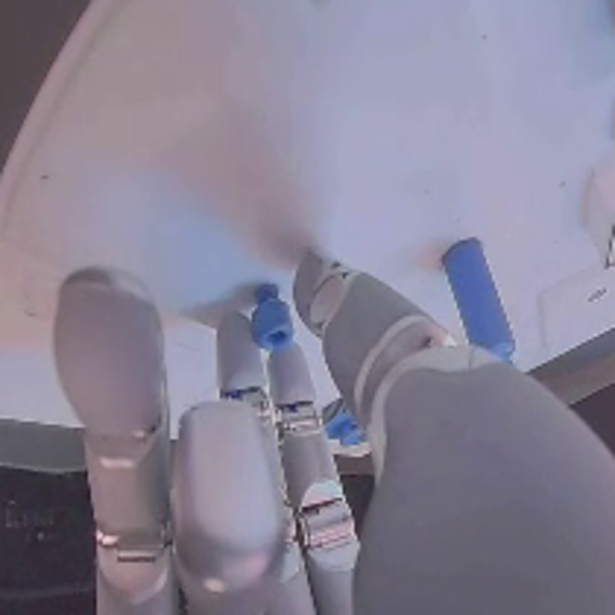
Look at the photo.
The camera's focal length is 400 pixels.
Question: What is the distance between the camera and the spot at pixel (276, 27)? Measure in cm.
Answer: about 8.4 centimeters

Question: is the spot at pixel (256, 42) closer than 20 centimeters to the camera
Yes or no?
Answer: yes

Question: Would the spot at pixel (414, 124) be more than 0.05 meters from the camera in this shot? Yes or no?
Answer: yes

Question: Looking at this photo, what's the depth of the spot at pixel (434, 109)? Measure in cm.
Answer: about 10.8 centimeters

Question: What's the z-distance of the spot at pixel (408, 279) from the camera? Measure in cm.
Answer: about 17.3 centimeters

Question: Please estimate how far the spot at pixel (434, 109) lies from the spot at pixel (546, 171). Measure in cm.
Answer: about 5.9 centimeters

